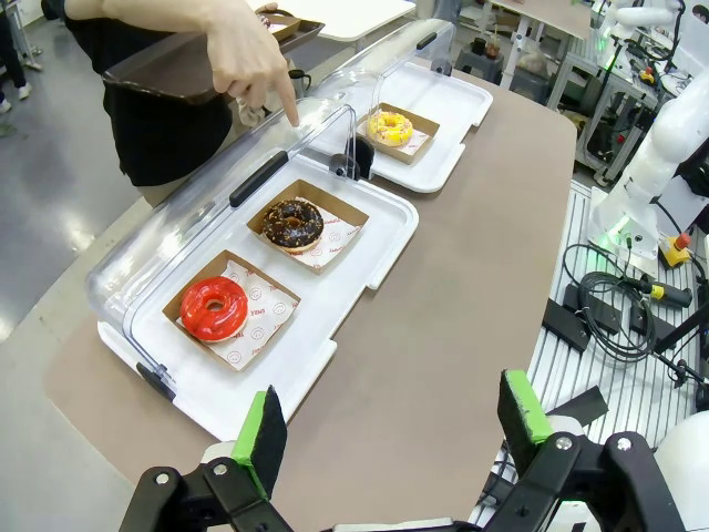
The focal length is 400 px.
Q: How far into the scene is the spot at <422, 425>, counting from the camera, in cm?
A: 47.3 centimeters from the camera.
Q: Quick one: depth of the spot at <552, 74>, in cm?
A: Estimated at 217.1 centimeters.
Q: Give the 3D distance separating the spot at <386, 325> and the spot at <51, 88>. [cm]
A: That's roughly 343.3 centimeters.
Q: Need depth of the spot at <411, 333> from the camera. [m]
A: That's 0.545 meters.
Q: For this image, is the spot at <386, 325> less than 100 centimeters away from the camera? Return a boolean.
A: true
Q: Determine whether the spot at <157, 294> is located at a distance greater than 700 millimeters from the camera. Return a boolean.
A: false
